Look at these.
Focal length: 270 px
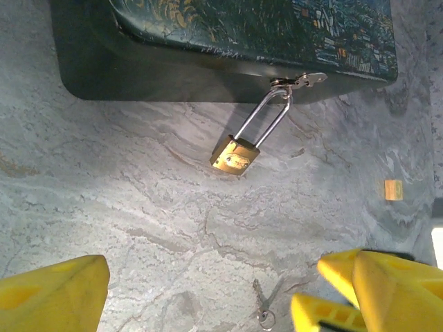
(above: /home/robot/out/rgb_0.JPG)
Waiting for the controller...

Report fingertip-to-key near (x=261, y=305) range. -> The gap is 166 millimeters.
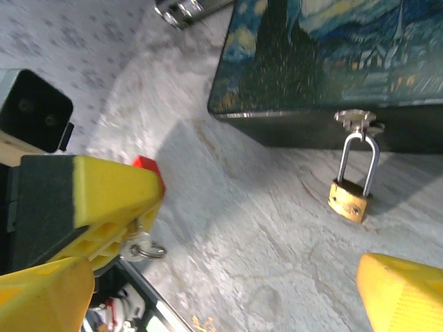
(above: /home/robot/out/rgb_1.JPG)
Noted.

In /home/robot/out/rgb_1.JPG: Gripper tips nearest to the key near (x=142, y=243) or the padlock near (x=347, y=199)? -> Closer one's the key.
